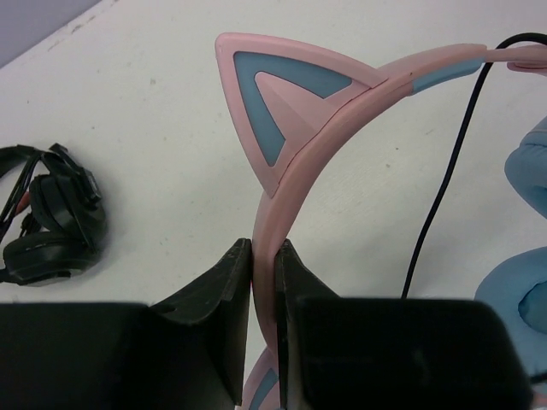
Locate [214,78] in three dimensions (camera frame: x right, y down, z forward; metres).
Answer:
(-0.079, -0.167, 0.424)

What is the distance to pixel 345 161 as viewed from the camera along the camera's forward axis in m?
0.382

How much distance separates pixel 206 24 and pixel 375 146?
27.7 cm

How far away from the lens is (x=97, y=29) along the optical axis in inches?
18.07

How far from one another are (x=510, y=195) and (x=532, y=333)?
0.796ft

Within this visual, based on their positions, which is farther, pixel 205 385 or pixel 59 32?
pixel 59 32

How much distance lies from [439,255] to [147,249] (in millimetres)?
326

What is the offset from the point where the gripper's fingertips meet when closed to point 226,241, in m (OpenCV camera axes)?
(-0.050, 0.020, 0.232)

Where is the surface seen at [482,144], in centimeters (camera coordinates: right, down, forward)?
(23.0, -7.2, 36.7)

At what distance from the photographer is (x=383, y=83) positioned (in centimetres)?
10.4

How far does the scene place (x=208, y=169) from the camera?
401mm

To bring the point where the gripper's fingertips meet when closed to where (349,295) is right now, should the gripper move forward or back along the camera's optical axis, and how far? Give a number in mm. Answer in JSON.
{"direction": "forward", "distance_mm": 205}

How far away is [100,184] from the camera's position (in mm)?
414

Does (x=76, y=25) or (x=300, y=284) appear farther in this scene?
(x=76, y=25)

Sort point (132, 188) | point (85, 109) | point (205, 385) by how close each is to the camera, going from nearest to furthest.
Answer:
1. point (205, 385)
2. point (132, 188)
3. point (85, 109)

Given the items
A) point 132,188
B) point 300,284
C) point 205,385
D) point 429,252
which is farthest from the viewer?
point 132,188

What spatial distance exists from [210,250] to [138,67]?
0.267 meters

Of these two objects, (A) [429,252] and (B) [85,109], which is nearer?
(A) [429,252]

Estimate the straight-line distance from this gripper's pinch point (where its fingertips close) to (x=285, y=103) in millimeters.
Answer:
67

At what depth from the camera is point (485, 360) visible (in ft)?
0.100

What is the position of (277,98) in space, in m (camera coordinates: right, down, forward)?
(0.000, -0.035, 0.104)

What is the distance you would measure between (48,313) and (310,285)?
2.62 inches

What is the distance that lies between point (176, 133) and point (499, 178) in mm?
376

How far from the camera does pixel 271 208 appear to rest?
0.387ft

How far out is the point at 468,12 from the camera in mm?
399

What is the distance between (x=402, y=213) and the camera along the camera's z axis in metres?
0.364

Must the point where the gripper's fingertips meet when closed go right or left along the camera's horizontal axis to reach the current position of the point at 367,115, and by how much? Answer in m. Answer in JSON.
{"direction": "right", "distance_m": 0.034}
